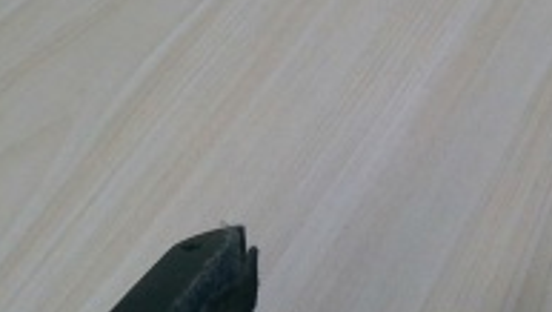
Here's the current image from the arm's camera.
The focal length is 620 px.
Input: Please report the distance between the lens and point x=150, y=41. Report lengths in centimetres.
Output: Looks like 23.4 cm.
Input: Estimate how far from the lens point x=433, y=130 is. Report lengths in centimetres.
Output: The camera is 19.0 cm from point x=433, y=130.
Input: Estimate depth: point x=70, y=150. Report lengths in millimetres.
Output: About 212 mm from the camera.
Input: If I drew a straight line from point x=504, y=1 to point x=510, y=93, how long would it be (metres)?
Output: Roughly 0.042 m in a straight line.
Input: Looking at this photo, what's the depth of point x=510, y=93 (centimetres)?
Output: 19.2 cm.
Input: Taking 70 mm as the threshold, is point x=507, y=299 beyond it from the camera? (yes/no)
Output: yes
